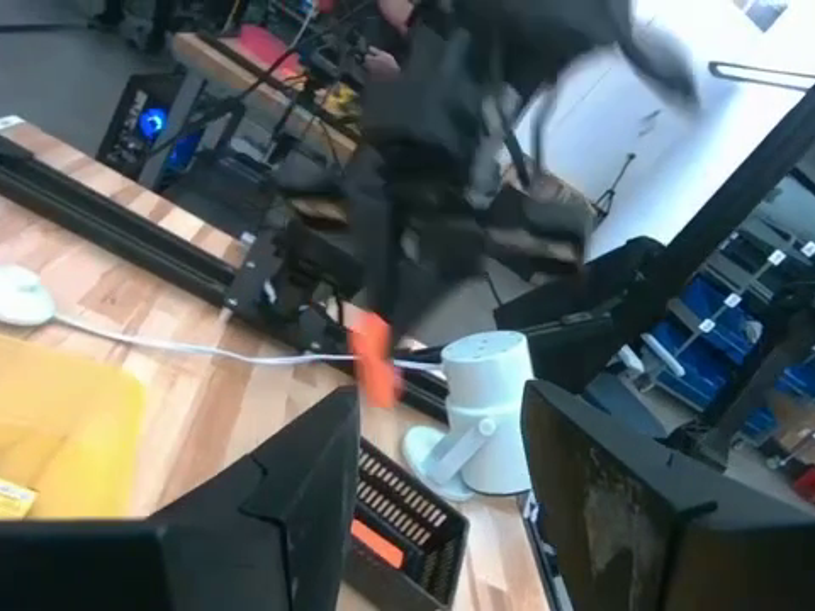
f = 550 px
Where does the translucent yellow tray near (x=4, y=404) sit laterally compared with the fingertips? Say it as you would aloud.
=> left twenty-eight centimetres
